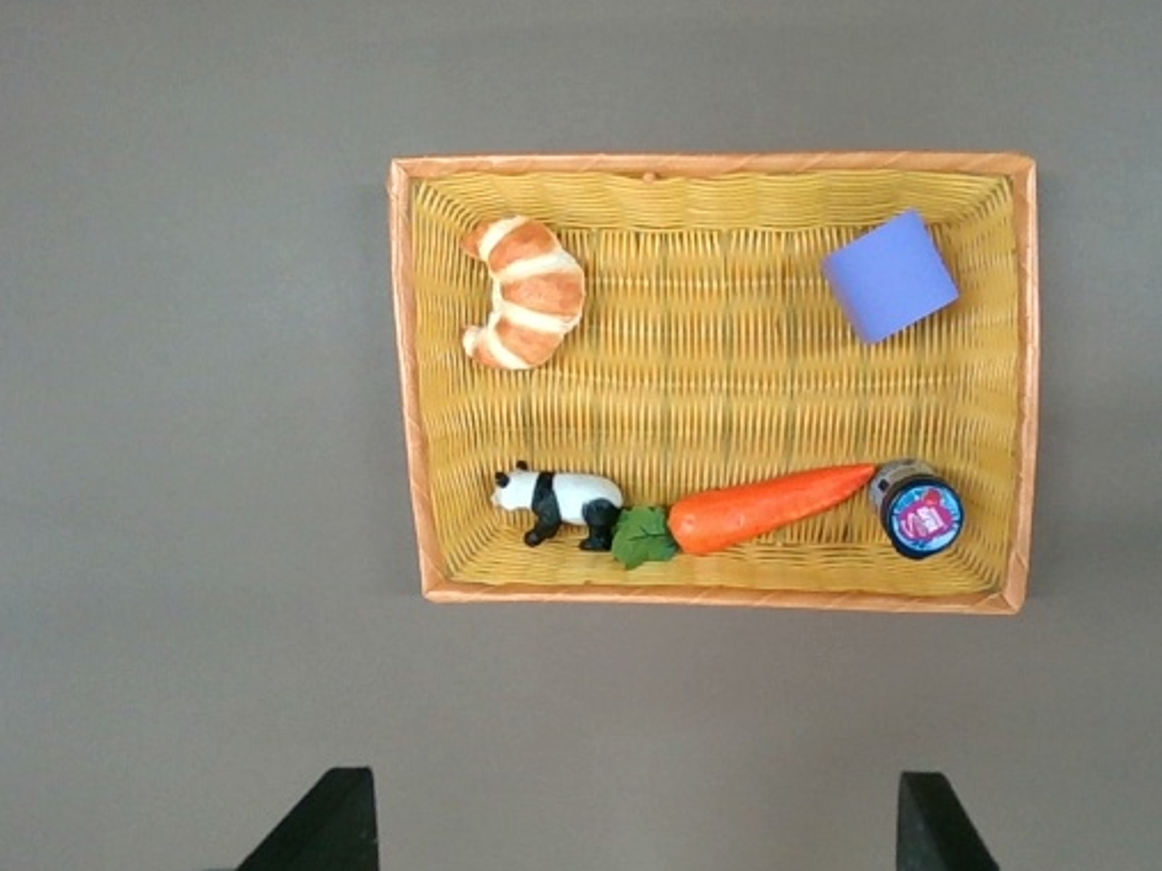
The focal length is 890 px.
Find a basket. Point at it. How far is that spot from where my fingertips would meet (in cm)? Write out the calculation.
Where the fingertips would meet: at (636, 824), depth: about 16.4 cm
Basket: at (713, 370), depth: about 61.0 cm
Forward = object depth - fingertip depth = 61.0 - 16.4 = 44.6 cm
Right of the fingertips: about 2.5 cm
Down from the fingertips: about -14.4 cm
Distance = sqrt(forward^2 + right^2 + down^2) = sqrt(44.6^2 + 2.5^2 + (-14.4)^2) = 46.9 cm
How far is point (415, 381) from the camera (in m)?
0.573
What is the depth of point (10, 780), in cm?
70.0
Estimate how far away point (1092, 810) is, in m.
0.648
